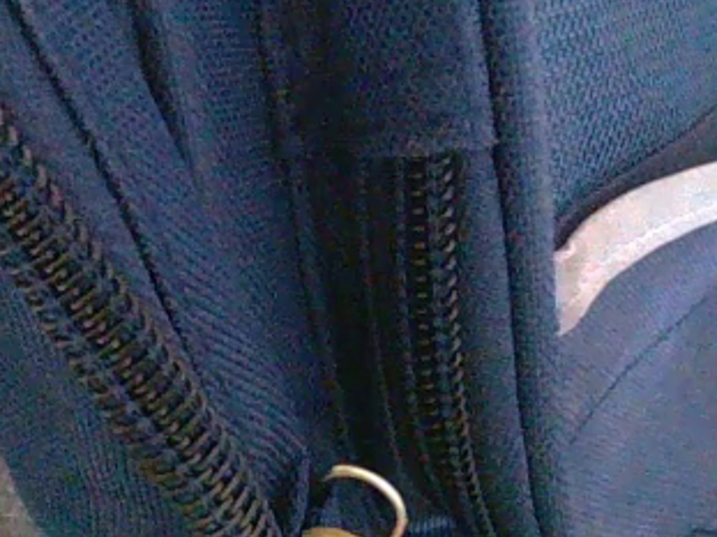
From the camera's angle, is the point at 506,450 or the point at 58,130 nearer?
the point at 58,130

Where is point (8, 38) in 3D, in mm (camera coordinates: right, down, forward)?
(-26, -17, 65)

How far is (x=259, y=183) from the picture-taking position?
9.4 cm

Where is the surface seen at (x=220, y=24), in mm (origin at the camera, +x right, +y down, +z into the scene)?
(-13, -23, 86)

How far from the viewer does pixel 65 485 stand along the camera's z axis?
94 millimetres

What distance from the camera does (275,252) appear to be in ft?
0.319

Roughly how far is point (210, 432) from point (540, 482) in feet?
0.160

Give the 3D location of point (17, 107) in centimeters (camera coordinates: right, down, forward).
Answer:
(-2.5, -1.2, 6.4)

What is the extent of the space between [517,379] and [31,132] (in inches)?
2.29

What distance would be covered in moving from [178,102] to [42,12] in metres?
0.017

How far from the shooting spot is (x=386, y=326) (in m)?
0.099

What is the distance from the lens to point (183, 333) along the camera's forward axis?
3.06 inches

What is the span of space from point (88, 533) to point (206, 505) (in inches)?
1.22

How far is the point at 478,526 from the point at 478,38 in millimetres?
60

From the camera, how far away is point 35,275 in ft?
0.214

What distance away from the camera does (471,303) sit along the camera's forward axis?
0.306 feet

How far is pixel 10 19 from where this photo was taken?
66 mm

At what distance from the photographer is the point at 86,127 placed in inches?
2.75

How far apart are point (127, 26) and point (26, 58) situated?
1.5 centimetres
